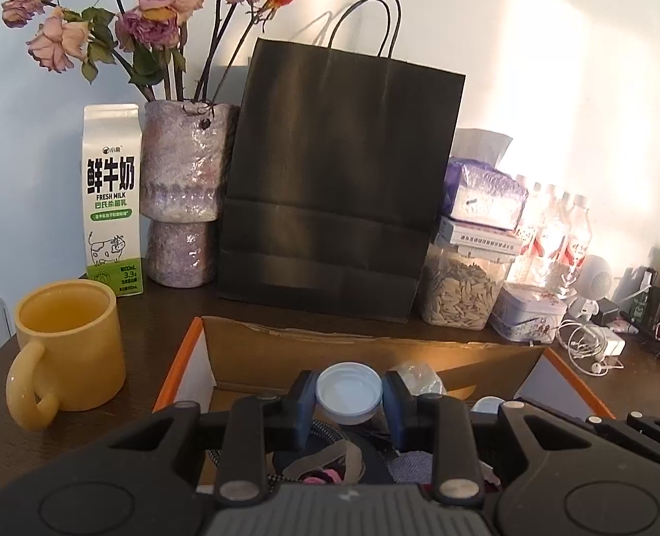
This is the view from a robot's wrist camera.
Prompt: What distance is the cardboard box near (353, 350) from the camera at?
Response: Around 0.303 m

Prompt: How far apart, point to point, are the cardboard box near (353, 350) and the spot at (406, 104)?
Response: Around 0.287 m

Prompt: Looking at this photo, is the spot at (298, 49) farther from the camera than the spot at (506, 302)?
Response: No

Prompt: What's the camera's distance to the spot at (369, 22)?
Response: Around 0.459 m

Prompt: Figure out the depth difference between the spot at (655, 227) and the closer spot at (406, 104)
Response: Around 0.169 m

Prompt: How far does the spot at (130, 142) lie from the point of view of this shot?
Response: Around 0.366 m

